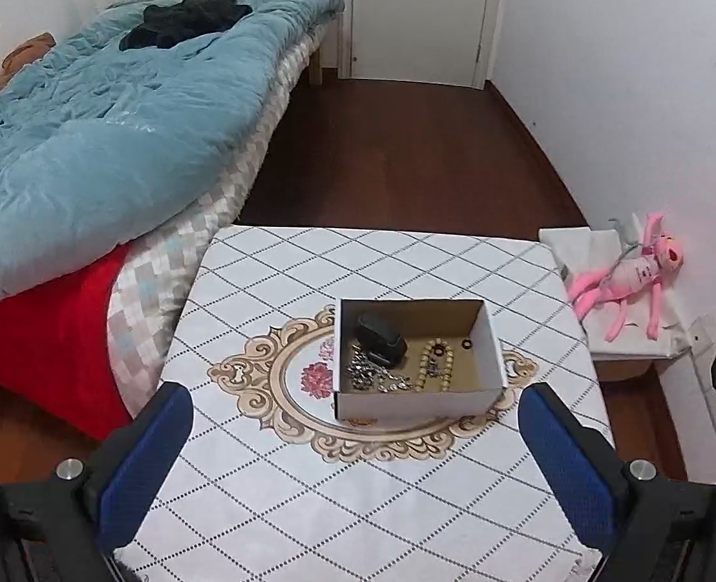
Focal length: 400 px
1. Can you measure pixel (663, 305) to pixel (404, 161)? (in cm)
115.3
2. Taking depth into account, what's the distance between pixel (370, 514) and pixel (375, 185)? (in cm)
128.1
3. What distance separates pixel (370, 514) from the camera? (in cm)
36.1
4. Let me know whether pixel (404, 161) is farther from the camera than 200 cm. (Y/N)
N
